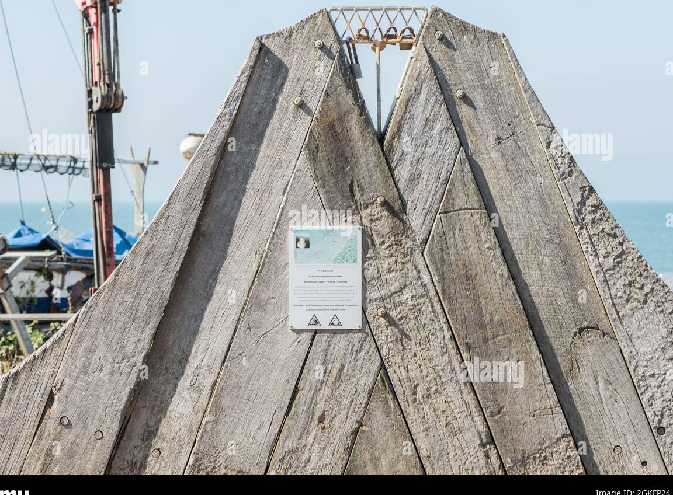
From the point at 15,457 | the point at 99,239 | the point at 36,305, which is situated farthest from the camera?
the point at 36,305

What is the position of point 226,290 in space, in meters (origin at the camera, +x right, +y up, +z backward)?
(-0.42, -0.16, -2.67)

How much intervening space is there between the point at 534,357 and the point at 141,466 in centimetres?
154

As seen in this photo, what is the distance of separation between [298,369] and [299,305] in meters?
0.24

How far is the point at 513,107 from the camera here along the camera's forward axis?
9.01 ft

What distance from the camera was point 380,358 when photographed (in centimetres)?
266

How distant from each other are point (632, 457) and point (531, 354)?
1.81 feet

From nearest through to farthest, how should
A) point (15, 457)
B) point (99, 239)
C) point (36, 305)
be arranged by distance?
point (15, 457)
point (99, 239)
point (36, 305)

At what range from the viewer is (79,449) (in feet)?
8.66

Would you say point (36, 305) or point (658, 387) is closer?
point (658, 387)

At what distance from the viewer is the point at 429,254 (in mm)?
2673

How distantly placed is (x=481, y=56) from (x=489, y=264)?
809 millimetres

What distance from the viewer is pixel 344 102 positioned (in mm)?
2691

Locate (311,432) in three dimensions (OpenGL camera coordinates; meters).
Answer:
(-0.10, -0.70, -2.66)

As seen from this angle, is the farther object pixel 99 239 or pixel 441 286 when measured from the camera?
pixel 99 239

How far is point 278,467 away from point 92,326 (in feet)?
2.90

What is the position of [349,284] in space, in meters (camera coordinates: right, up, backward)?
(0.05, -0.14, -2.67)

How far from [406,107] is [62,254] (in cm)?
1604

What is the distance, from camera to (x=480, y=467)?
104 inches

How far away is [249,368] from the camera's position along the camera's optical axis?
2.66 meters

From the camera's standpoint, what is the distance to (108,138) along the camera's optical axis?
10.6 metres

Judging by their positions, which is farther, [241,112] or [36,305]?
[36,305]

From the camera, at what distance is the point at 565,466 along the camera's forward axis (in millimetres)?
2679
